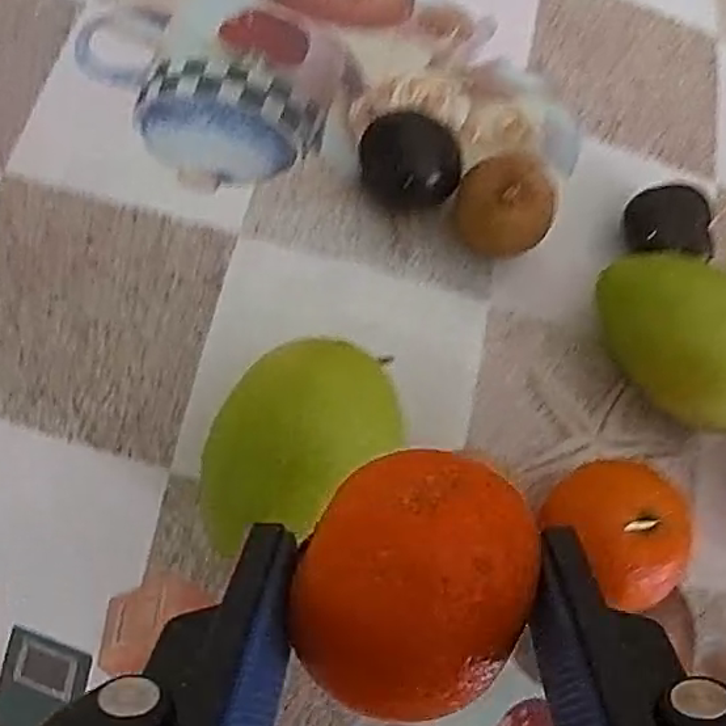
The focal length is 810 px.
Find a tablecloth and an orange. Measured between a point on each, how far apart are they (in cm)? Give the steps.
Tablecloth: pixel (75, 328), depth ≈ 18.2 cm
Orange: pixel (414, 585), depth ≈ 9.8 cm
Gap across the image ≈ 8.6 cm
Depth gap = 18.2 - 9.8 = 8.4 cm
Distance = √(gap across the image² + depth gap²) = √(8.6² + 8.4²) = 12.0 cm
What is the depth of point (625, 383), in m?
0.21
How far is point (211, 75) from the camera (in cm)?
21.1
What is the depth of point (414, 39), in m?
0.23
